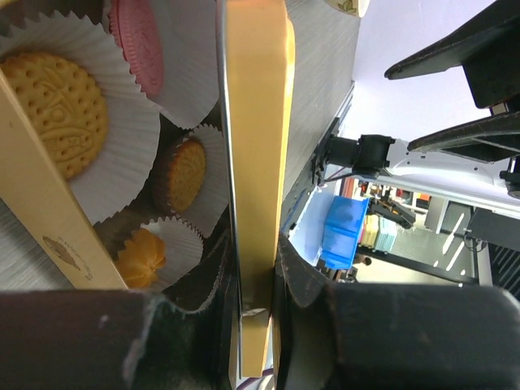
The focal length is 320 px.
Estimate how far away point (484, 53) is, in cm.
23.5
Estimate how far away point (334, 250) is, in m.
1.10
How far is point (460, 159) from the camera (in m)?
0.55
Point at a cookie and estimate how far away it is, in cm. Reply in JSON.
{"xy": [60, 97], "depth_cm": 13.2}
